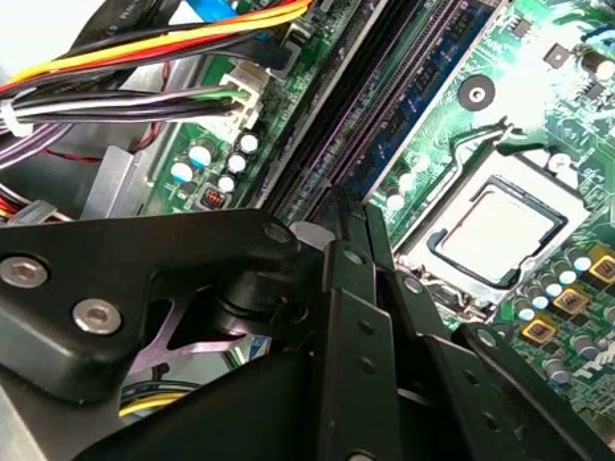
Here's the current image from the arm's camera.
The spot at pixel (574, 441) is how far from the camera? Reply in plain English.
Measured from the camera, the spot at pixel (574, 441) is 9.7 cm away.
The spot at pixel (371, 192) is how far from the camera? Reply in plain English.
Measured from the camera, the spot at pixel (371, 192) is 19.0 cm away.
The spot at pixel (257, 23) is how far from the camera? Reply in plain English.
Measured from the camera, the spot at pixel (257, 23) is 13.2 cm away.
The spot at pixel (49, 386) is how far from the camera? Reply in plain English.
Measured from the camera, the spot at pixel (49, 386) is 7.1 cm away.
The spot at pixel (403, 109) is how far from the camera? Reply in plain English.
Measured from the camera, the spot at pixel (403, 109) is 17.7 cm away.
